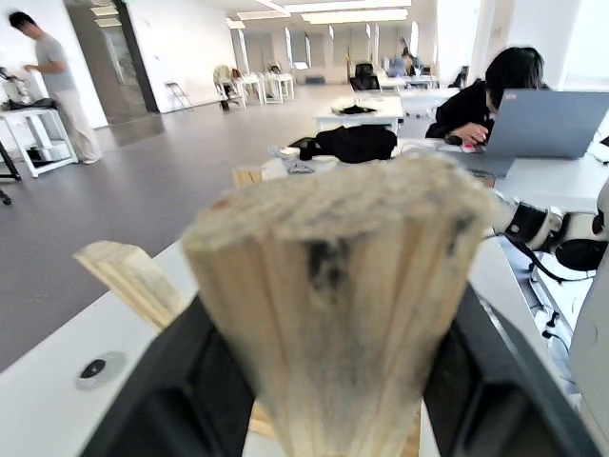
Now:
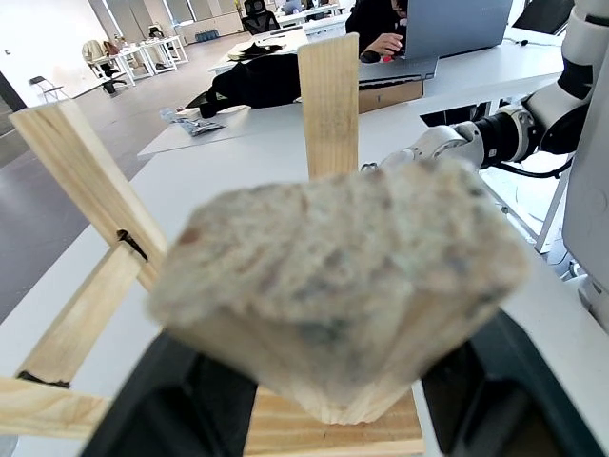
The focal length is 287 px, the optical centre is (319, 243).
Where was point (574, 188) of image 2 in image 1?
[583, 319]
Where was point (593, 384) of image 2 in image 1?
out of view
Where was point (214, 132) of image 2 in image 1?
[303, 174]
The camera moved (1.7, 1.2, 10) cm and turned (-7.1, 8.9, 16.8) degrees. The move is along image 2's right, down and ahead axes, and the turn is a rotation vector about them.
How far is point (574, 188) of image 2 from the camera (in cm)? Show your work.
In image 1: (583, 319)
Lens distortion: small
Corrected for the turn = (583, 319) rotated by (7.1, -8.9, -16.8) degrees = (513, 213)
Parallax in x = 513 - 574 = -61 px
Pixels from centre = 513 - 319 = 194 px
Depth = (focal length · move right - pixels from centre · move ahead) / parallax = (287 · 1.7 - 194 · 10) / (-61) = (487.9 - 1940) / (-61) = -1452.1 / (-61) = 23.8 cm
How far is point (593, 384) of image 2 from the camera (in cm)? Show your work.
In image 1: out of view, so can't triangulate
Depth by eye ≈ 22.0 cm
